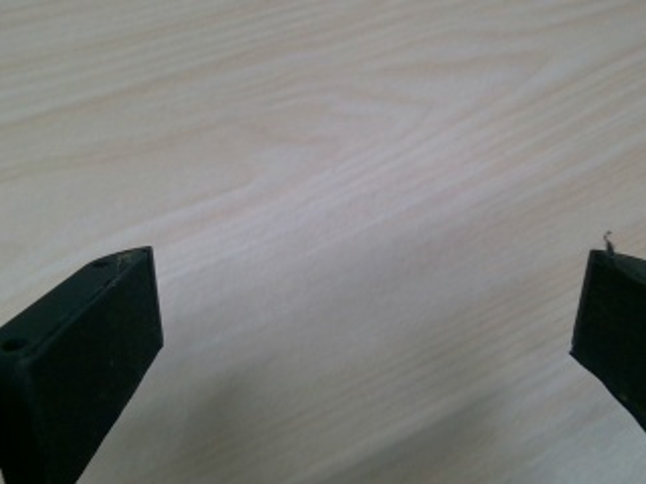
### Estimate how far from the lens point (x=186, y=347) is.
12.1 cm.

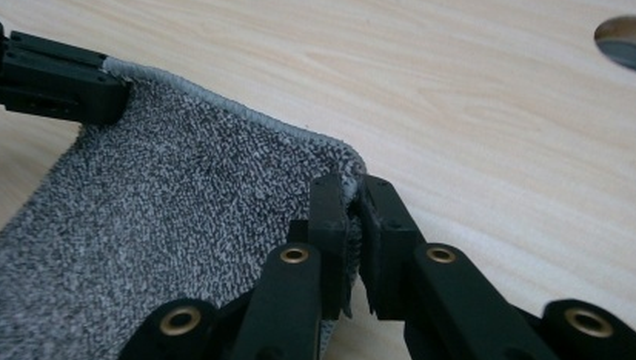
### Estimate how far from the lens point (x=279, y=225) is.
9.6 cm.

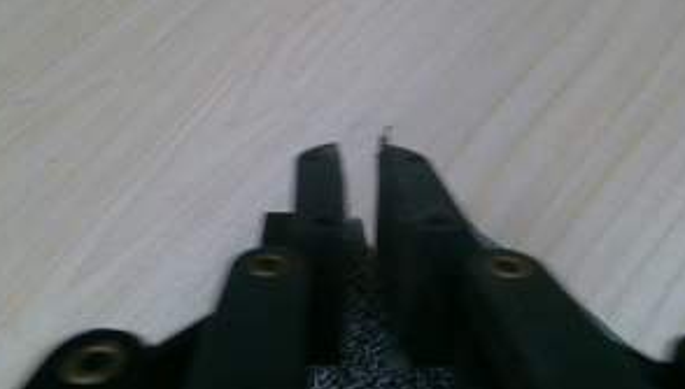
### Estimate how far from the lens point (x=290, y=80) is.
17.7 cm.

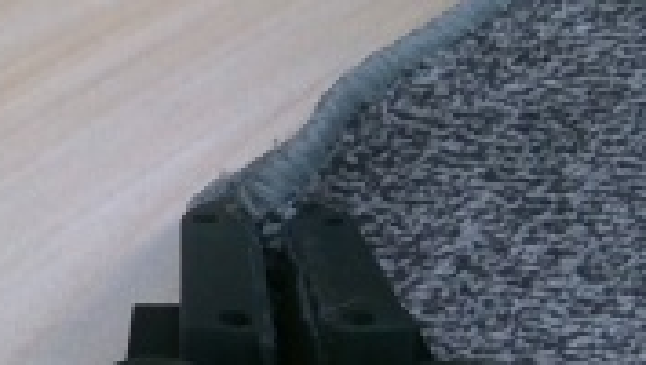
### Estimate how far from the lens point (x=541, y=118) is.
13.0 cm.

